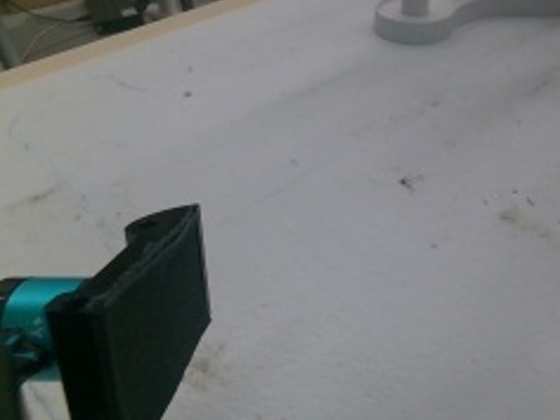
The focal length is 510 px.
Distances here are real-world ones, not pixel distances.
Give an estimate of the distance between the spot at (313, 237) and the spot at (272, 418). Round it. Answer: About 8 centimetres.
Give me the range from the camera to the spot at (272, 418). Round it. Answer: About 16 centimetres.
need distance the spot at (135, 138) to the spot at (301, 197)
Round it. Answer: About 11 centimetres.
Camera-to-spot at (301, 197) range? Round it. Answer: About 25 centimetres.
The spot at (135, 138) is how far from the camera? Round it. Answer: About 30 centimetres.
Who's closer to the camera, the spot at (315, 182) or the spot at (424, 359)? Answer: The spot at (424, 359).
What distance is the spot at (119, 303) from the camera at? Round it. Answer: About 7 centimetres.
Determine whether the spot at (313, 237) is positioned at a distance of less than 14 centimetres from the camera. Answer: No.
